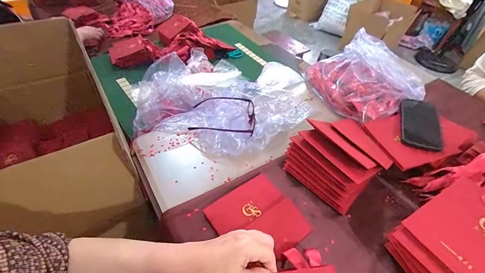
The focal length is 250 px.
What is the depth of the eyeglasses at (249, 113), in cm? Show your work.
Edge pixels: (193, 107), (255, 113)
Actual size ~ 14.8 cm
Size in pixels = sqrt((255 - 193)**2 + (113 - 107)**2) = 62 px
Distance from the camera = focal length * actual size / size in pixels = 250 * 14.8 / 62 = 59.7 cm
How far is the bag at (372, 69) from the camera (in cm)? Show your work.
Edge pixels: (356, 33), (423, 100)
Actual size ~ 26.5 cm
Size in pixels = sqrt((423 - 356)**2 + (100 - 33)**2) = 95 px
Distance from the camera = focal length * actual size / size in pixels = 250 * 26.5 / 95 = 69.7 cm
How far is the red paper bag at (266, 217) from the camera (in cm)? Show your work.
Edge pixels: (228, 192), (280, 258)
Actual size ~ 14.7 cm
Size in pixels = sqrt((280 - 228)**2 + (258 - 192)**2) = 84 px
Distance from the camera = focal length * actual size / size in pixels = 250 * 14.7 / 84 = 43.8 cm
